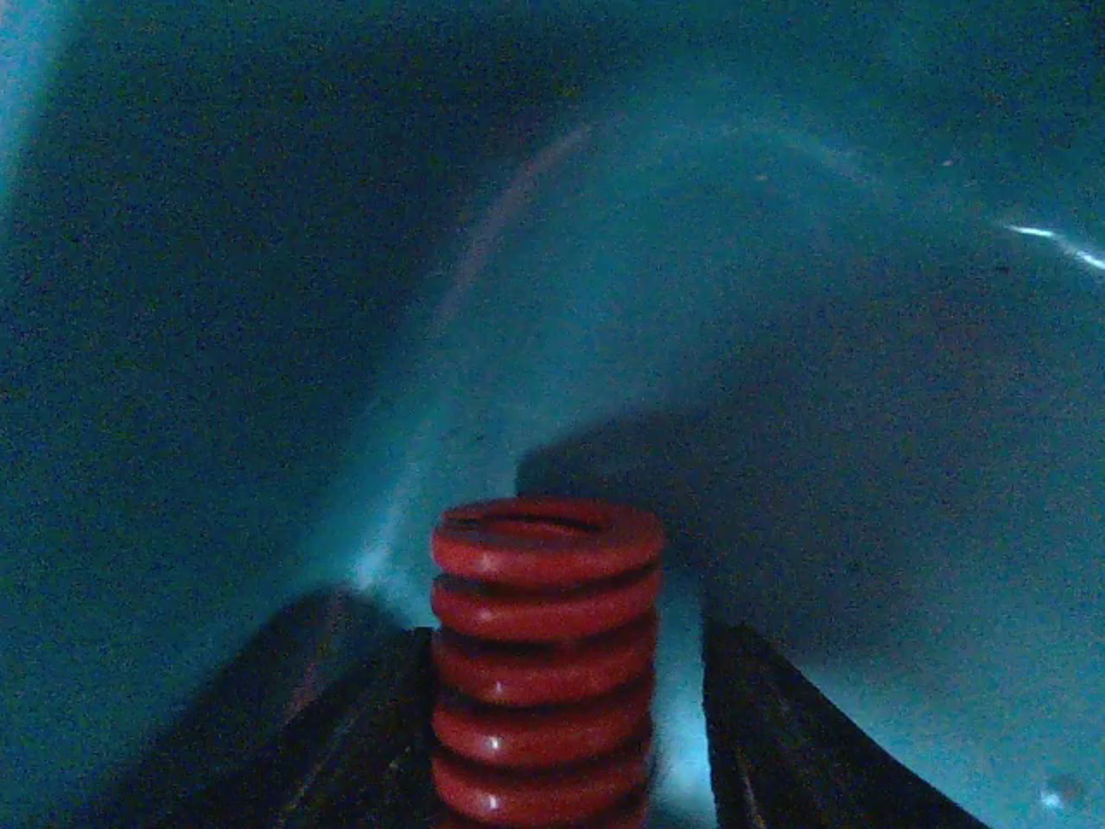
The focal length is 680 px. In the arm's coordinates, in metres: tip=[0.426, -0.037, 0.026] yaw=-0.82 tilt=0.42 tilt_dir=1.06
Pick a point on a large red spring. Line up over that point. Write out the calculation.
Large red spring: pixel (546, 591)
Going straight down, the gripper lands at: (569, 659)
Offset right in the image ≈ 0.000 m
Offset up in the image ≈ 0.014 m
Image right, in the arm's axes = (cos(yaw), sin(yaw)) = (cos(-0.82), sin(-0.82)) = (0.682, -0.731)
Image up, in the arm's axes = (-sin(yaw), cos(yaw)) = (0.731, 0.682)
Move = offset right * image right + offset up * image up = 0.000 * (0.682, -0.731) + 0.014 * (0.731, 0.682) = (0.010, 0.010) m
Goal = tip + move = (0.426, -0.037) + (0.010, 0.010) = (0.436, -0.027) m
Distance to move = sqrt(0.010^2 + 0.010^2) = 0.014 m
Lined up already (within 0.02 m)? 0.014 < 0.02, so yes
